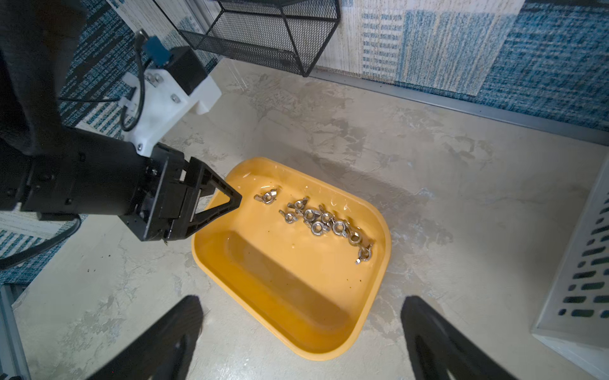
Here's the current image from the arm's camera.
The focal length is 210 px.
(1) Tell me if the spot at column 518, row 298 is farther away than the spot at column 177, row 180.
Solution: Yep
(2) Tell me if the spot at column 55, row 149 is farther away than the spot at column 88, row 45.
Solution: Nope
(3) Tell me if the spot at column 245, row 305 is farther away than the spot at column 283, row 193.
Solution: Nope
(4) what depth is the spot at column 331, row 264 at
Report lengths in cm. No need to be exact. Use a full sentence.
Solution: The range from the camera to the spot at column 331, row 264 is 30 centimeters.
